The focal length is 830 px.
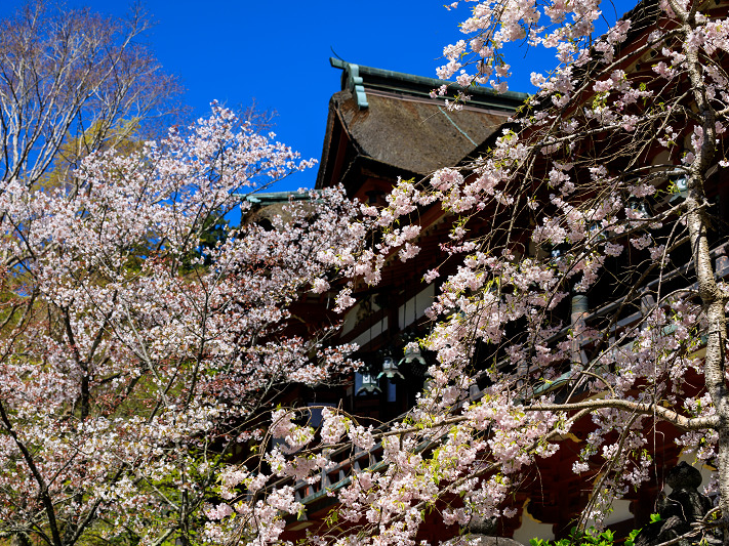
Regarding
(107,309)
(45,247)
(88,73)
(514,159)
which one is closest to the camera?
(514,159)

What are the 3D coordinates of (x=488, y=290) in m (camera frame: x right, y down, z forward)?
(0.79, 0.11, 5.33)

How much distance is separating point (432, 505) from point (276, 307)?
10.2 m

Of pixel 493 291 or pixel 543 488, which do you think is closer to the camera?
pixel 493 291

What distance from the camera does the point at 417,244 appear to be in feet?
39.6

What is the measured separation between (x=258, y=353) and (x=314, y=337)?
3.97 ft

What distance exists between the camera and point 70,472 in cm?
1123

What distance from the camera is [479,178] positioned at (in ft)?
19.3

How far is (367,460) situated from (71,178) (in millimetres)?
14730

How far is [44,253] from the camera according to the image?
14988mm

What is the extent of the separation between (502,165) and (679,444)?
9.65 feet

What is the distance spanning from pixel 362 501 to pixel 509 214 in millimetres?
3946

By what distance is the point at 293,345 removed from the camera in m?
15.0

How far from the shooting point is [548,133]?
208 inches

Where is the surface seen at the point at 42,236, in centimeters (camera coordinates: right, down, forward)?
(-568, -65, 1461)

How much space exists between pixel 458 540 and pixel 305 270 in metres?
9.99

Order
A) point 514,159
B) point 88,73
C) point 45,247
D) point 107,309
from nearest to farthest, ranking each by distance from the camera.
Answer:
point 514,159 → point 107,309 → point 45,247 → point 88,73

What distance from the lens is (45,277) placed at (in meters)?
13.9

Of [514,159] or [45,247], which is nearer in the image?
[514,159]

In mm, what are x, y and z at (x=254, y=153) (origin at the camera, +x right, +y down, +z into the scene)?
(-1934, -2115, 14635)

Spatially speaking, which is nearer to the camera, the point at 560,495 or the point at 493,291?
the point at 493,291

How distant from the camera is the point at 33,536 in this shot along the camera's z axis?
47.7ft

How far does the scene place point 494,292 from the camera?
237 inches
